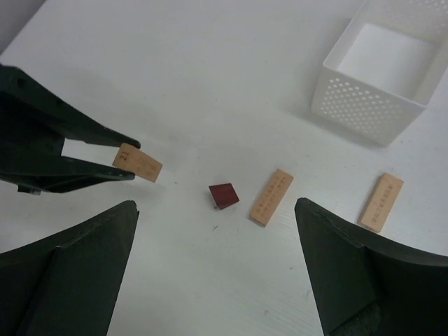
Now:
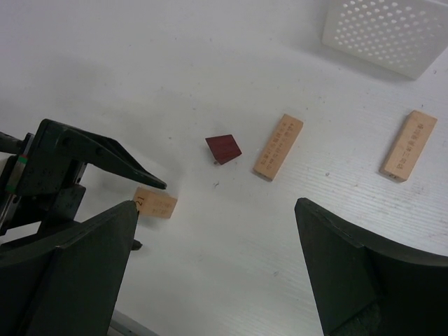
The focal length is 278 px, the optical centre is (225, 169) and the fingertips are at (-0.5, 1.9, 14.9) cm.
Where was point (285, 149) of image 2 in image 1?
[277, 199]
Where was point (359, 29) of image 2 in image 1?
[340, 105]
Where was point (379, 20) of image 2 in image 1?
[355, 101]
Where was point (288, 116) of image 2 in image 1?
[280, 171]
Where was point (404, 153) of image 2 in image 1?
[377, 209]
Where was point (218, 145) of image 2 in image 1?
[219, 192]
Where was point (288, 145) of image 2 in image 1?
[280, 196]
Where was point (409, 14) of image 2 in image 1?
[378, 100]
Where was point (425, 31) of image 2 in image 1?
[391, 113]
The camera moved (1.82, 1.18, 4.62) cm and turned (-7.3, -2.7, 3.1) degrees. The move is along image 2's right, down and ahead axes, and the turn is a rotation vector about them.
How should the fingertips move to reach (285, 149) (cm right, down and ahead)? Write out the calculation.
Same point in image 1: (277, 199)
Lens distortion: small, but the shift is too small to rely on once the turn is undone
Depth ≈ 31.0 cm
Right of the camera = (x - centre x) × depth / focal length = (285 - 225) × 31.0 / 278 = 6.7 cm
Down from the camera = (y - centre y) × depth / focal length = (149 - 169) × 31.0 / 278 = -2.2 cm
Offset = (right, down, depth) - fingertips = (6.7, -2.2, 31.0) - (-0.5, 1.9, 14.9) = (7.2, -4.1, 16.1) cm
Is that point where the fingertips would close? no
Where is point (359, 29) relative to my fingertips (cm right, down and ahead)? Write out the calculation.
Same point in image 1: (340, 105)
Lens distortion: small
Without the rotation = (340, 105) rotated by (7.3, 2.7, -3.1) degrees = (356, 58)
Shift in y = 58 - 29 = 29 px
Pixels from centre = 58 - 169 = -111 px
Depth = (focal length × move down - pixels from centre × move ahead) / shift = (278 × 1.18 - (-111) × 4.62) / 29 = (328.04 - (-512.82)) / 29 = 840.86 / 29 = 29.0 cm
Right of the camera ≈ 14.2 cm
Down from the camera ≈ -14.9 cm
Offset = (right, down, depth) - fingertips = (14.2, -14.9, 29.0) - (-0.5, 1.9, 14.9) = (14.7, -16.8, 14.1) cm
Is that point where the fingertips would close? no
